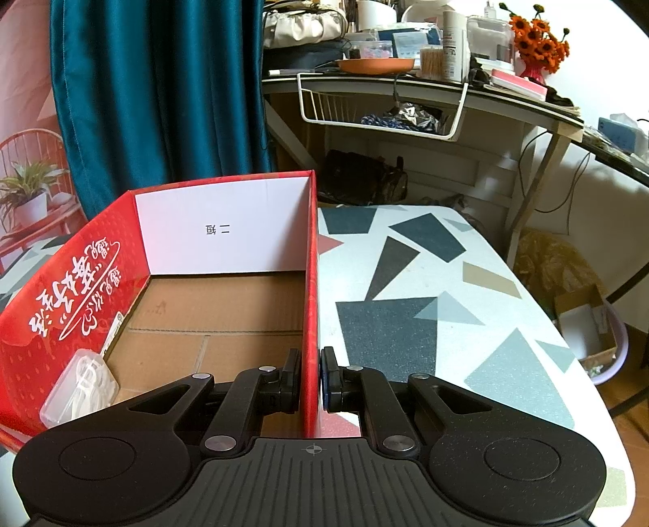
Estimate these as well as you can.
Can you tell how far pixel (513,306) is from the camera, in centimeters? About 31.3 cm.
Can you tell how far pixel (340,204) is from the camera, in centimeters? About 87.3 cm.
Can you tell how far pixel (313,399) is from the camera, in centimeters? About 9.9 cm.
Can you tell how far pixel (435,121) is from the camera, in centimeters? About 53.1 cm.
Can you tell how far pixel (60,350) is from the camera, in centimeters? About 18.3 cm.
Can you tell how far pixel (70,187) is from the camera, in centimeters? About 79.2 cm.
